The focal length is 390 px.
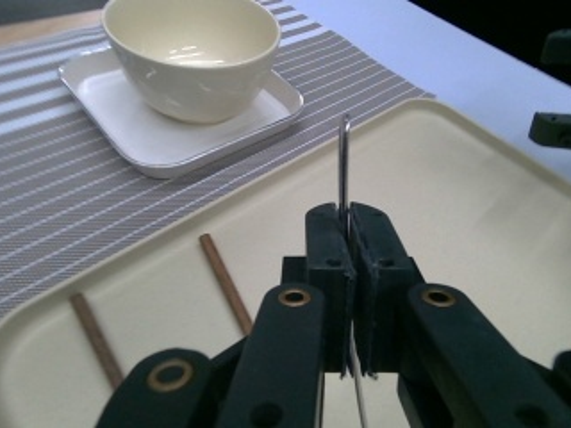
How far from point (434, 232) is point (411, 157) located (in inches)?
3.00

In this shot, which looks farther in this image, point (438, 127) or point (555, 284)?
point (438, 127)

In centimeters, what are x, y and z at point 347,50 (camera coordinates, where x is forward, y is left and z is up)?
(41.7, -6.7, 17.8)

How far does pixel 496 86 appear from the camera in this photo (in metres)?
0.41

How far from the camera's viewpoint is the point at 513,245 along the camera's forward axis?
0.869ft

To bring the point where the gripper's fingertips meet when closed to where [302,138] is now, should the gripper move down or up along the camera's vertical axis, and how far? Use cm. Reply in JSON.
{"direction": "up", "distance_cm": 6.9}

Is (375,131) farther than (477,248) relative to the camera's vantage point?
Yes

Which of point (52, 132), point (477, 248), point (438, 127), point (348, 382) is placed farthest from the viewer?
point (438, 127)

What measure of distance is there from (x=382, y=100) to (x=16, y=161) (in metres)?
0.30

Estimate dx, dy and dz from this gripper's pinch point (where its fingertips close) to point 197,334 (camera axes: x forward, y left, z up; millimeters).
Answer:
(87, 60, -54)

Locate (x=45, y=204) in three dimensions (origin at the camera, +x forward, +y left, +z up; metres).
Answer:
(0.243, 0.146, 0.006)

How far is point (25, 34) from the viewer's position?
1.286 feet

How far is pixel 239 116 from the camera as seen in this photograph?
314 millimetres

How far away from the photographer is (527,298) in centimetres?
23.8

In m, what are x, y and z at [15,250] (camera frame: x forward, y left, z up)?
(0.221, 0.150, -0.020)

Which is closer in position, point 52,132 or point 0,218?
point 0,218

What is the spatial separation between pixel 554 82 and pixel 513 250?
0.30 metres

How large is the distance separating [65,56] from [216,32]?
5.30 inches

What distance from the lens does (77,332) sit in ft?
0.63

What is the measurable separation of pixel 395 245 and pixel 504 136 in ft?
1.09

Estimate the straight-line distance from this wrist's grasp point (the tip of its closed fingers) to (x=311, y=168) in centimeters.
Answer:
17.9

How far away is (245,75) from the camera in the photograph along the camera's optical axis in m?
0.26

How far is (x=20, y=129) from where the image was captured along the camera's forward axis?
280 mm

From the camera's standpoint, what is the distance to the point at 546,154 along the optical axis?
34.1cm

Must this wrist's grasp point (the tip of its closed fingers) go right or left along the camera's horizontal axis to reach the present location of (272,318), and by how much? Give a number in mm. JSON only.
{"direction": "left", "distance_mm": 17}

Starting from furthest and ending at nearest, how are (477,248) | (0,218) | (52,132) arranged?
(52,132), (477,248), (0,218)

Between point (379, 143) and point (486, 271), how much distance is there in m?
0.13
